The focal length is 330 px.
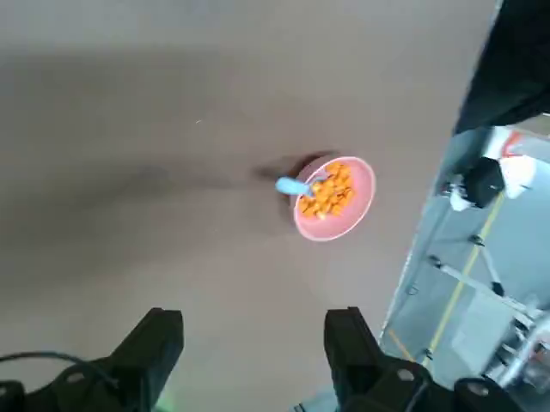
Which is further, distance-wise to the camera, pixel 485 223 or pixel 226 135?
pixel 485 223

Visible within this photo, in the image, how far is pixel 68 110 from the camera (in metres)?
0.32

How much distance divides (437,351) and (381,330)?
3047 millimetres

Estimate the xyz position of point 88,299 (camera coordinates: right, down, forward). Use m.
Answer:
(-0.246, 0.118, 0.430)

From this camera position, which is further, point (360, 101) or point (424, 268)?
point (424, 268)

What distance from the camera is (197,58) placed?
1.160 feet

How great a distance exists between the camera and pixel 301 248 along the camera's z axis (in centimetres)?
57.3

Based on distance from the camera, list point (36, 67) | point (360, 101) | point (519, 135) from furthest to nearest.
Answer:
point (519, 135), point (360, 101), point (36, 67)

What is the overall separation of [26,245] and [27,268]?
0.104 feet

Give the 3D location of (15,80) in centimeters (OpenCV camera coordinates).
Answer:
(-23.2, -11.5, 29.3)

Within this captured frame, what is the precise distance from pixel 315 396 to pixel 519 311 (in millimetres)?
1891

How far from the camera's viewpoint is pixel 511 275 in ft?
11.53

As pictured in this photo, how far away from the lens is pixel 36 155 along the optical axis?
0.33 metres

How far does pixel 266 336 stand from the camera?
0.65 meters

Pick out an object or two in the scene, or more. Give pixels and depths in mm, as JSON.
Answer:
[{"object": "spoon", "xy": [296, 184], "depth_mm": 396}, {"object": "pink bowl", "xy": [335, 197], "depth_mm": 518}]

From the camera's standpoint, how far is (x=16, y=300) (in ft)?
1.27

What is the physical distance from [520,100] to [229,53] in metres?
0.99

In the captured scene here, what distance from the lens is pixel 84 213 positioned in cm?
37.5
